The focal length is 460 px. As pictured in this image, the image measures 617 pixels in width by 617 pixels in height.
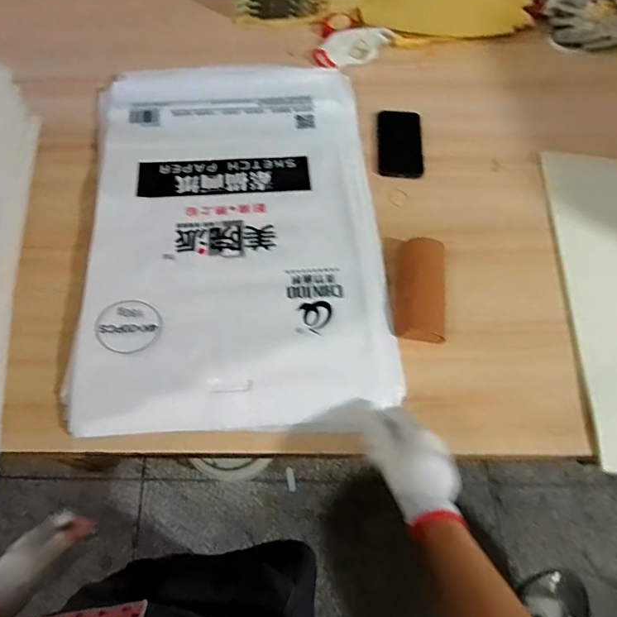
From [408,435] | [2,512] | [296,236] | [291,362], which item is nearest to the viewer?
[408,435]

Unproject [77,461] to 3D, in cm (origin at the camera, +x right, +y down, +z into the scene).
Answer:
(-65.2, 42.7, 124.6)

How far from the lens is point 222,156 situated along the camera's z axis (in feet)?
2.50

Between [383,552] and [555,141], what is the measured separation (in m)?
1.05

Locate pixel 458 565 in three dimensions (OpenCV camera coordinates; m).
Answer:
(0.134, 0.236, 0.464)

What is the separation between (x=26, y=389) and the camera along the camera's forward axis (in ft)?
1.94

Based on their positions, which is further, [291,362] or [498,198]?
[498,198]

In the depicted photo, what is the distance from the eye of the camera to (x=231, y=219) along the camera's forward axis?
70.5cm

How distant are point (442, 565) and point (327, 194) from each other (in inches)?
20.14

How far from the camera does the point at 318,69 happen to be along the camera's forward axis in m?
0.86

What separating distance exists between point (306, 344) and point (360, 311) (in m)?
0.09

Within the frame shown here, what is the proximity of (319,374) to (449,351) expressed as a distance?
7.96 inches

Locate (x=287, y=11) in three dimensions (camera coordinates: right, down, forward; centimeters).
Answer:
(-4.8, -61.3, 93.1)

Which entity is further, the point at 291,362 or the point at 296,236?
the point at 296,236

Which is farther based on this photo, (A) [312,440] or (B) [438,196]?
(B) [438,196]

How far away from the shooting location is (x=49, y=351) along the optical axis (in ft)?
2.00

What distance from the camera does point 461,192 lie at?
800 mm

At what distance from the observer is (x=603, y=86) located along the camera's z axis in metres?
0.94

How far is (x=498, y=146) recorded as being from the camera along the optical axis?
85.9 centimetres

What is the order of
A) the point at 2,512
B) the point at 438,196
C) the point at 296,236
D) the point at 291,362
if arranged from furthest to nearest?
the point at 2,512 → the point at 438,196 → the point at 296,236 → the point at 291,362

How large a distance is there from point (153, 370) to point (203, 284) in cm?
14.2

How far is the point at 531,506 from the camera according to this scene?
1377mm

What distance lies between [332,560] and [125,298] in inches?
39.25
